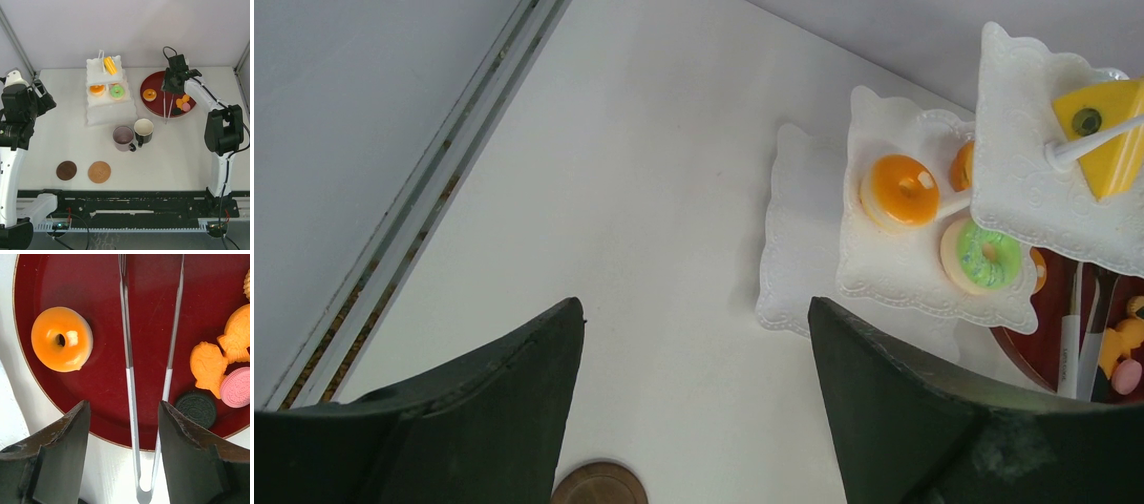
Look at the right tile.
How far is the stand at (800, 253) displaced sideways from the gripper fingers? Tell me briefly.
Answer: The left/right gap between the gripper fingers and the stand at (800, 253) measures 11.5 centimeters right.
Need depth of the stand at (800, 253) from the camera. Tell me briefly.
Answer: Seen from the camera, the stand at (800, 253) lies at a depth of 50.9 centimeters.
